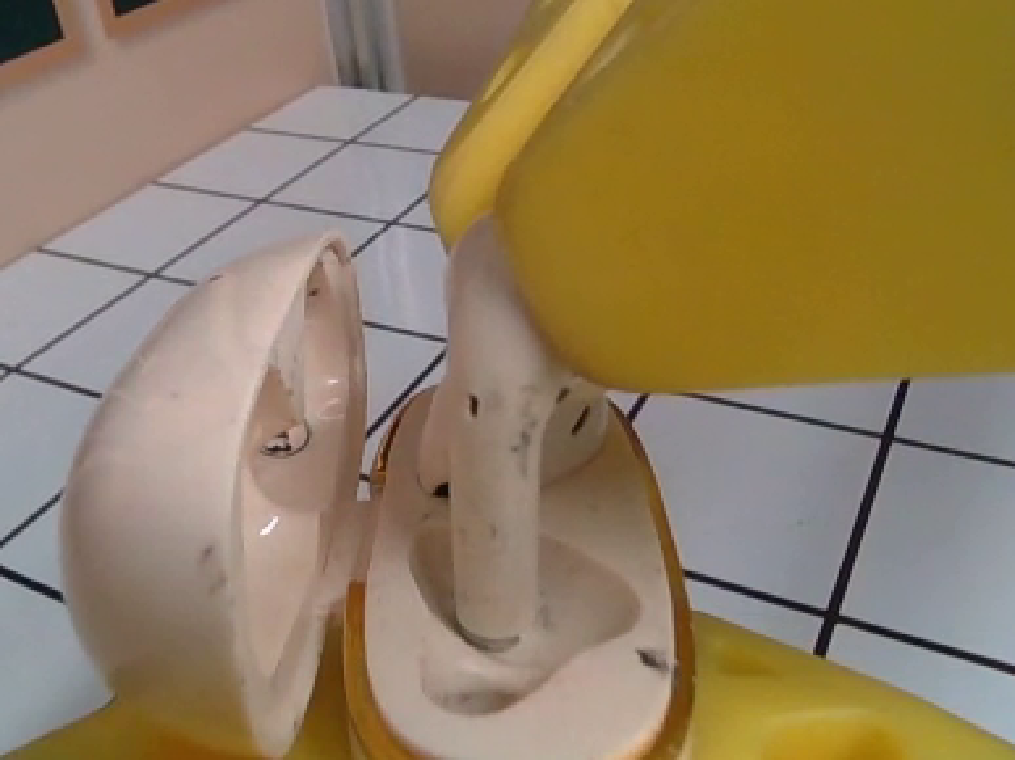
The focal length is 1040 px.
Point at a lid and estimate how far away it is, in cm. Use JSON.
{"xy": [211, 512], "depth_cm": 5.5}
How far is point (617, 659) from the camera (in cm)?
6.5
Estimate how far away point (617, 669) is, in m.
0.06
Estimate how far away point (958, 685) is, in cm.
31.2
